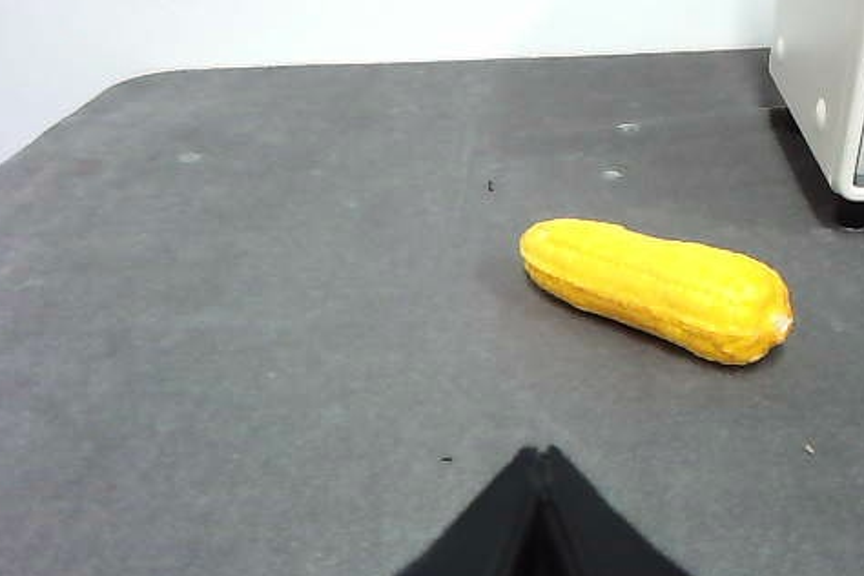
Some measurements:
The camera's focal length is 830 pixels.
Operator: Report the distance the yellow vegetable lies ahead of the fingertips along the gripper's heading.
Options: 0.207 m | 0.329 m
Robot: 0.207 m
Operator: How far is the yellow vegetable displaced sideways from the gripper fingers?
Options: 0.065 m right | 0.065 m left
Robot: 0.065 m right
